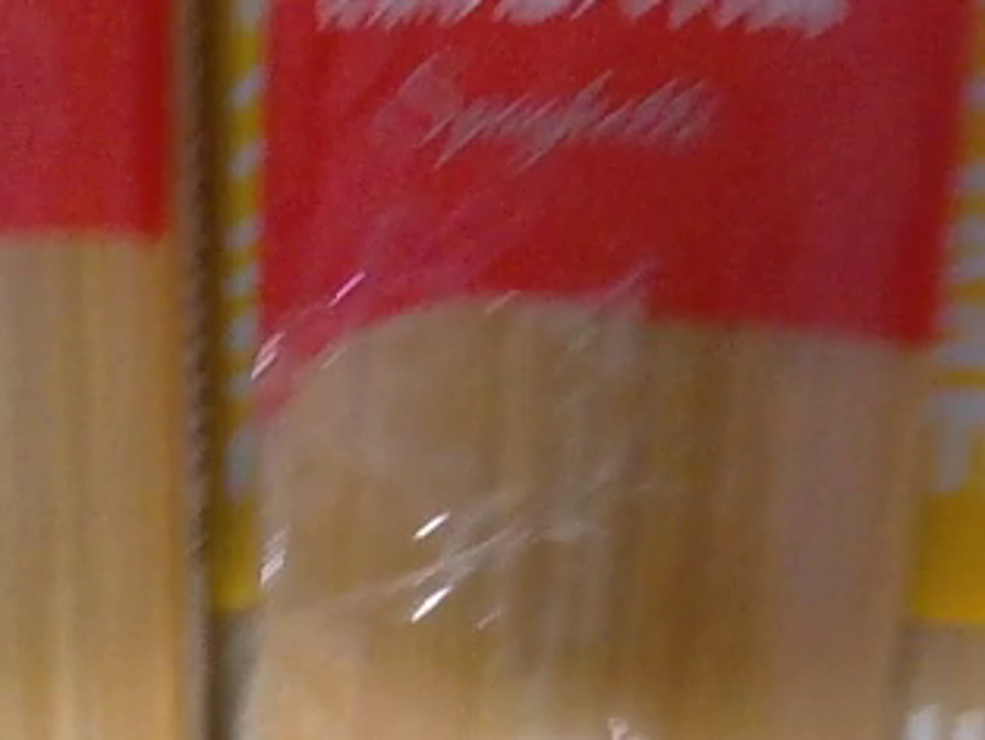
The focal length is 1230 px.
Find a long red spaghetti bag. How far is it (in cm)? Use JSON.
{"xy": [621, 45], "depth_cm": 12.5}
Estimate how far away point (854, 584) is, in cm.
13.3
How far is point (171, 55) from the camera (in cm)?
15.2
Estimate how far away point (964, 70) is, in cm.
13.3
